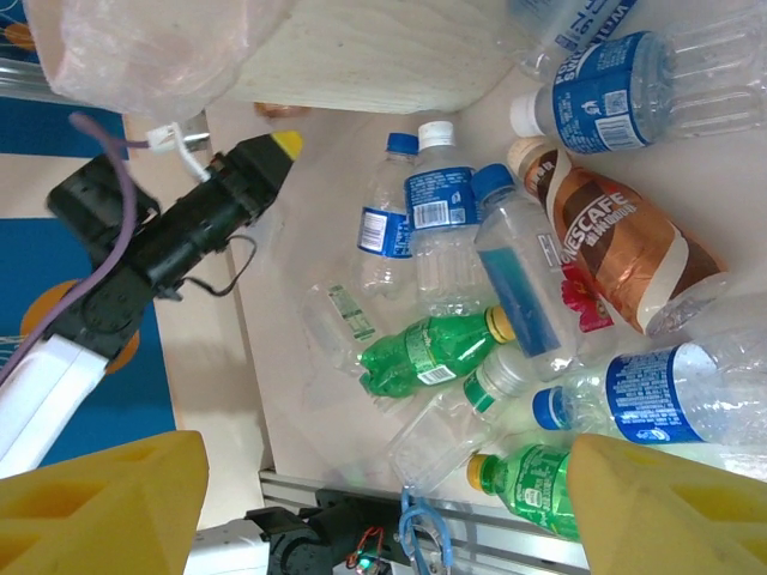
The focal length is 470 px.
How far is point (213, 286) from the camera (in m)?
0.889
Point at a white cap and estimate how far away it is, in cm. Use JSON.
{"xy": [525, 126], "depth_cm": 32.2}
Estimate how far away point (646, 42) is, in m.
0.252
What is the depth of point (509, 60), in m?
0.343
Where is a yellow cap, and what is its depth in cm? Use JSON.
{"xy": [496, 318], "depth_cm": 37.6}
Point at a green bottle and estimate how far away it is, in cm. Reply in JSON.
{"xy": [438, 350], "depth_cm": 39.6}
